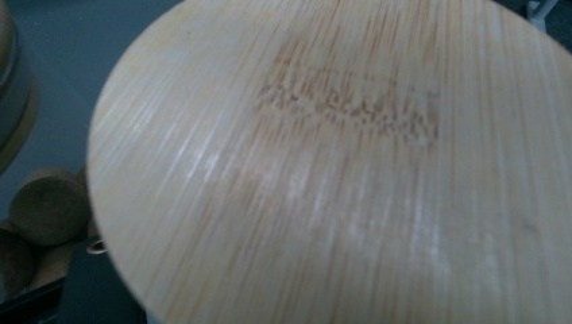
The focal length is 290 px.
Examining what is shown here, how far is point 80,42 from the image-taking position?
0.618 feet

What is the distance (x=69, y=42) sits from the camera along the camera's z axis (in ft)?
0.62

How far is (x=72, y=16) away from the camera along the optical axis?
0.651 feet

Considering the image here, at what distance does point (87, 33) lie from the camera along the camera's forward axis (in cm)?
19.2
